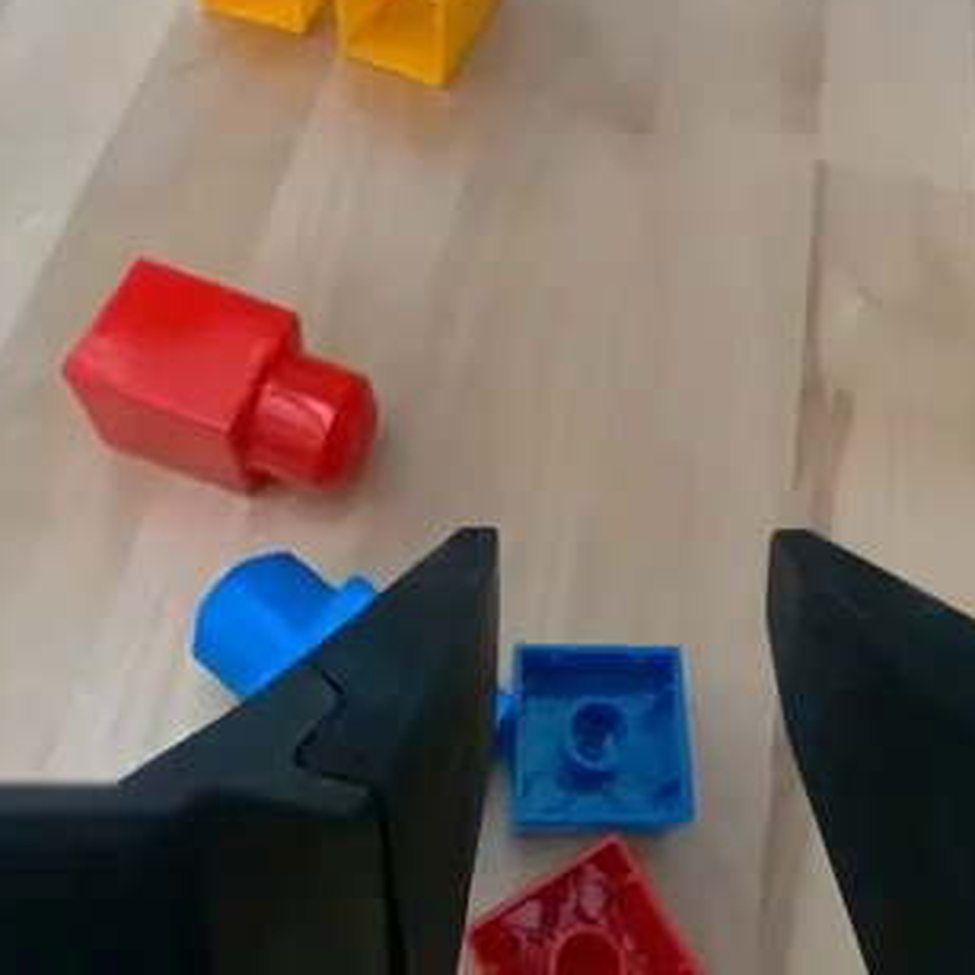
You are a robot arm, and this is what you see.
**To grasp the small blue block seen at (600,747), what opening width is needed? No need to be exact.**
I'd say 31 mm.

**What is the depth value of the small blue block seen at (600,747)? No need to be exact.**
191 mm from the camera.

